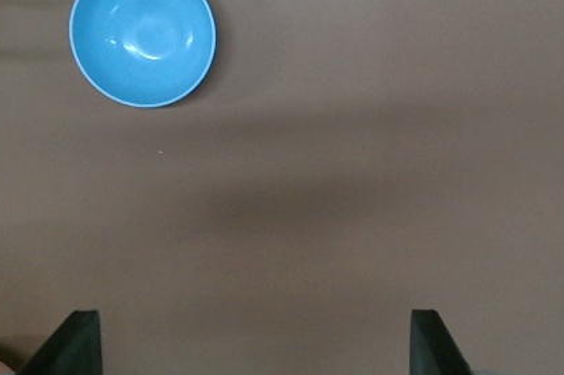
Q: Tell me how much farther the gripper must advance to line up with the blue bowl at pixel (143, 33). In millimetres, please. Just the number.
A: 366
Q: Give me the in-plane correction for aiming the gripper at the blue bowl. In millimetres, please. Just the number. Count right and down as positive.
A: -136, -121
